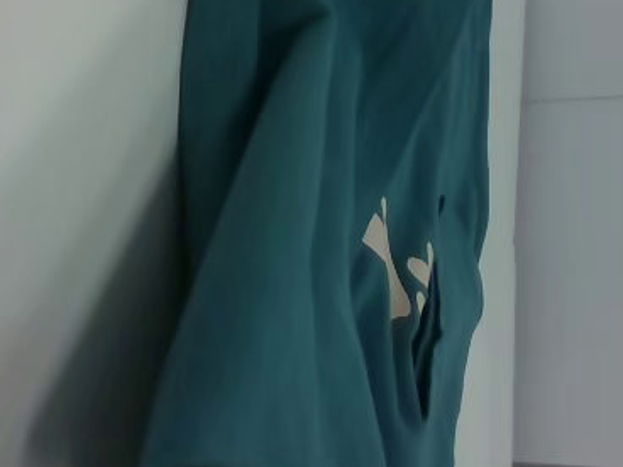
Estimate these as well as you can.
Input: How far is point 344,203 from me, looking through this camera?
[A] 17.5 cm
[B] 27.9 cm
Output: [B]
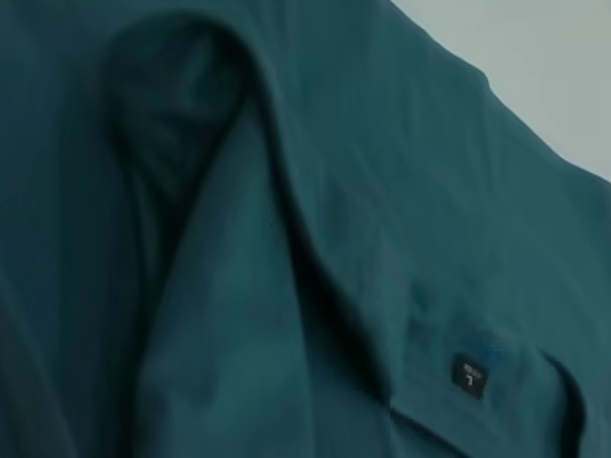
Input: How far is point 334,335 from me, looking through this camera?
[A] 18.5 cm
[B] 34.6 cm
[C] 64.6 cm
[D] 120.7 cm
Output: [B]
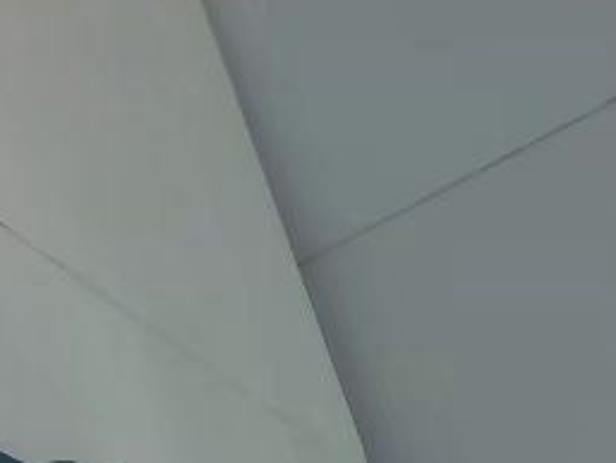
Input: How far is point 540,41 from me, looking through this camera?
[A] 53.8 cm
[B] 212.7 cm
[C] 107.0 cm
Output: [C]
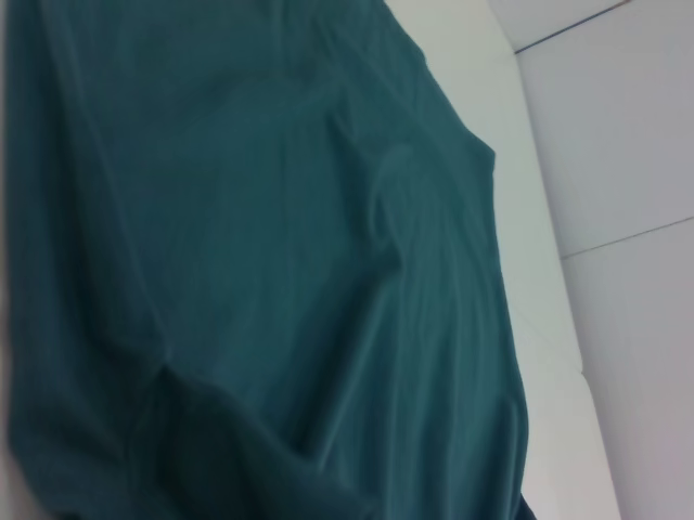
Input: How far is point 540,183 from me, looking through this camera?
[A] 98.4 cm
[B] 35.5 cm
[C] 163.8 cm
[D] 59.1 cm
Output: [A]
